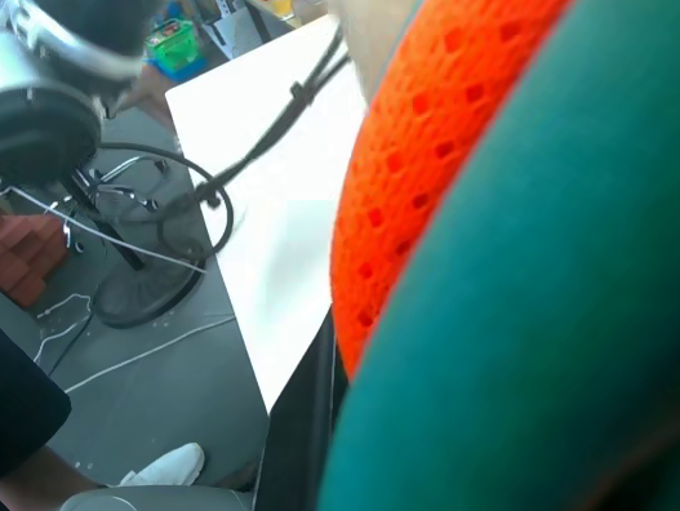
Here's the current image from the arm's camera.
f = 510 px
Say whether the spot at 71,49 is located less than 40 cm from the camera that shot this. Yep.
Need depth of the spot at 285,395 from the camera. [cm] About 7.4 cm from the camera.
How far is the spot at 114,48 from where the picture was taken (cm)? The depth is 26.8 cm.
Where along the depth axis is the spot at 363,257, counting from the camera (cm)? Close to 6.7 cm.
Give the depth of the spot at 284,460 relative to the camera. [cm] About 6.9 cm from the camera.
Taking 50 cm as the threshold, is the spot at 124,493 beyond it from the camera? Nope.
